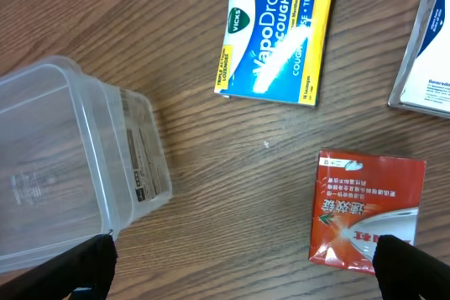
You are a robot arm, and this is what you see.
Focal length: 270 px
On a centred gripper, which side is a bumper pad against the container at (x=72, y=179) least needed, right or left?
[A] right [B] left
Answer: [A]
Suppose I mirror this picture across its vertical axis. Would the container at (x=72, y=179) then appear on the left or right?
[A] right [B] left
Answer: [A]
